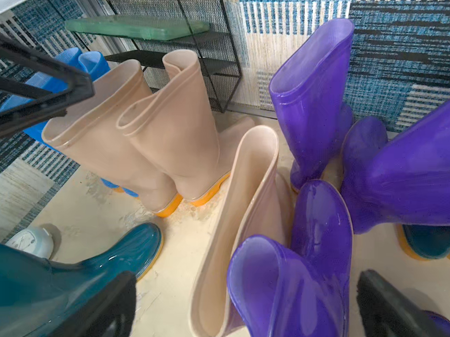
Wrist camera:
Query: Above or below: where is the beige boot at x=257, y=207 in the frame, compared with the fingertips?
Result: In the frame, the beige boot at x=257, y=207 is above the fingertips.
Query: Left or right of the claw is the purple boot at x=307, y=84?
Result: I'm going with right.
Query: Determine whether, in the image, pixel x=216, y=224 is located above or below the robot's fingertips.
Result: Pixel x=216, y=224 appears above the robot's fingertips in the image.
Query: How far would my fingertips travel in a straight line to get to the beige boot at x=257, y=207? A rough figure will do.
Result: About 11 centimetres.
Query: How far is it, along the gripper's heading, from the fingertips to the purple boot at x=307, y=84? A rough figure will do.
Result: The purple boot at x=307, y=84: 22 centimetres.
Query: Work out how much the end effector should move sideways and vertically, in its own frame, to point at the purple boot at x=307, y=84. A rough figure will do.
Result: You'd move 7 centimetres right and 3 centimetres up.
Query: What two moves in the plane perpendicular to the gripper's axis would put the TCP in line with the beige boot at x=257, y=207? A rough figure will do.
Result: It's 1 centimetre right and 4 centimetres down in the gripper's frame.
